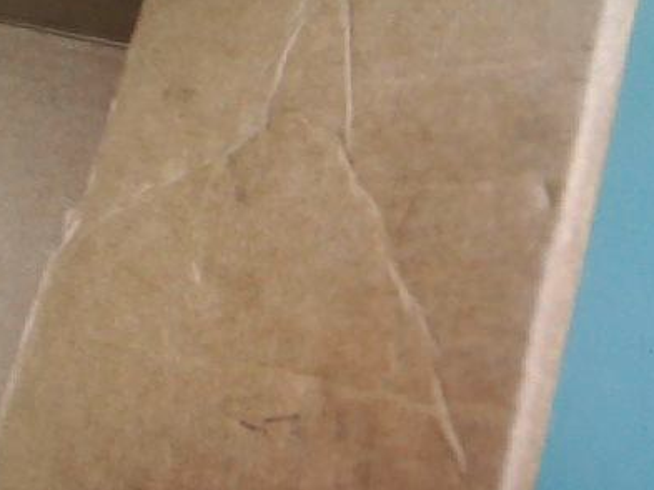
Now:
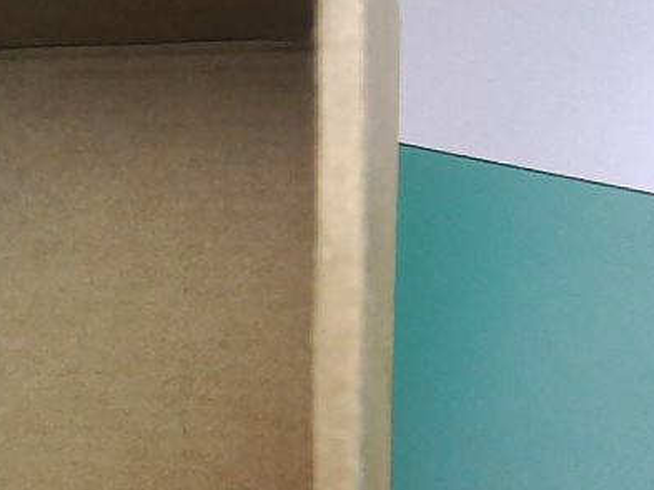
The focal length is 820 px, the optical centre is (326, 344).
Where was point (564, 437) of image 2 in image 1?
out of view
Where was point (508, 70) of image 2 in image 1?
out of view
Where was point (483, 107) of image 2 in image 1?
out of view
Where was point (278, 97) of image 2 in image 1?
out of view
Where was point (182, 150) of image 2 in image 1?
out of view
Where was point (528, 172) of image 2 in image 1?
out of view
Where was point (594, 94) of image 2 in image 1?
out of view
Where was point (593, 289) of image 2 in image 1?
out of view
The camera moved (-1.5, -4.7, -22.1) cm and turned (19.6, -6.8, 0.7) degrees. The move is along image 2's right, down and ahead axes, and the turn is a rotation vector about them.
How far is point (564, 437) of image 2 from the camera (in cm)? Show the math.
Match in image 1: out of view, so can't triangulate
Depth by eye ≈ 43.4 cm
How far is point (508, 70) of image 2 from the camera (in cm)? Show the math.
Match in image 1: out of view, so can't triangulate
Depth by eye ≈ 55.8 cm
